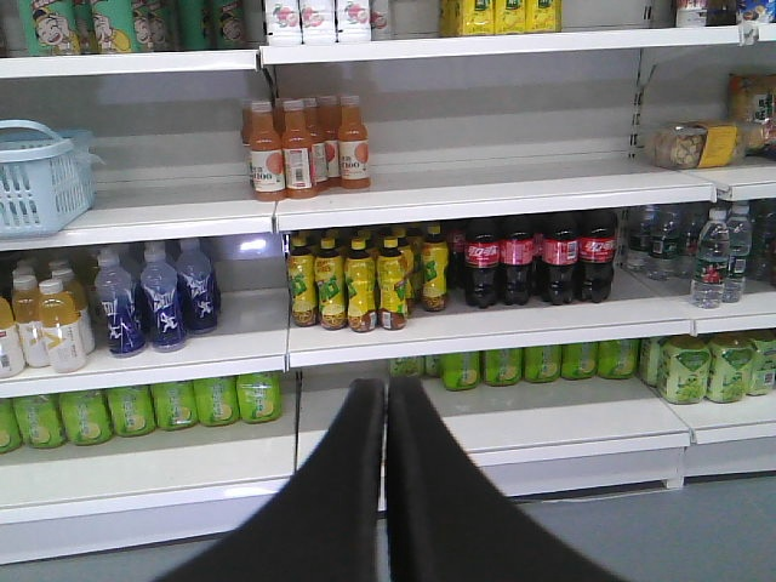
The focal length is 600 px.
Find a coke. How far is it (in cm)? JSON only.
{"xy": [480, 230], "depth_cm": 136.4}
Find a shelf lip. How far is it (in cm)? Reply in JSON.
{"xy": [723, 35], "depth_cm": 111.3}
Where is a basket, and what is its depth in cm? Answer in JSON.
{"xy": [46, 184], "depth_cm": 104.1}
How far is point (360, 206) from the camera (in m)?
1.179
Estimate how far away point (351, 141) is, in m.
1.298
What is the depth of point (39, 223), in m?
1.056
